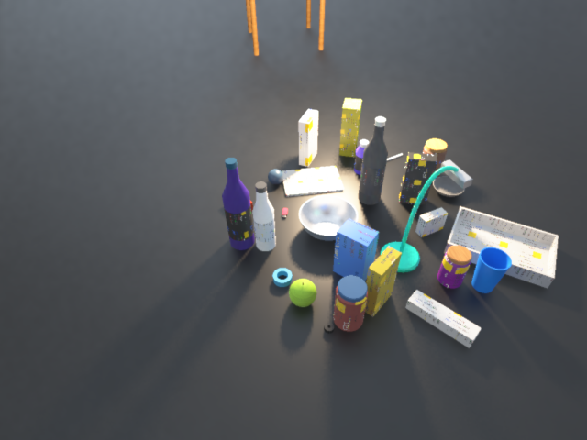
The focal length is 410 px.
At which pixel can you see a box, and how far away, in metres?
(416,177), 1.297 metres

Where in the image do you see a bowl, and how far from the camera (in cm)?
(447, 186), 143.3 cm

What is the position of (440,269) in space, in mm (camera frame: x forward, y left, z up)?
(1110, -402, -137)

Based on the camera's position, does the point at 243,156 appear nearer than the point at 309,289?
No

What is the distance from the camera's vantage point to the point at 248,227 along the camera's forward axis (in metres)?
1.182

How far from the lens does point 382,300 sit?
1.055 m

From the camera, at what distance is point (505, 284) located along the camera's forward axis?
112.3 centimetres

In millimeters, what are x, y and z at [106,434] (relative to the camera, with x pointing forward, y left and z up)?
(854, 392, -452)

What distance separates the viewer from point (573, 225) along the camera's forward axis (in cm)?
128.7

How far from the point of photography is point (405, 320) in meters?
1.045

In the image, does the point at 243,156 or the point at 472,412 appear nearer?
the point at 472,412

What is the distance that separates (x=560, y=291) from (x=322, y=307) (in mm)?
653

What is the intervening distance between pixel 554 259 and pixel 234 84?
5.238 ft

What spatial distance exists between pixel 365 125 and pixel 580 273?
96.5 cm

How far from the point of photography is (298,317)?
1.056 metres

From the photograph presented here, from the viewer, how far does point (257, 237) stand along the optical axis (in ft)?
3.936

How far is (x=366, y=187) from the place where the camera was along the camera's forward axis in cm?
133.0

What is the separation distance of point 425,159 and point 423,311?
0.484 meters
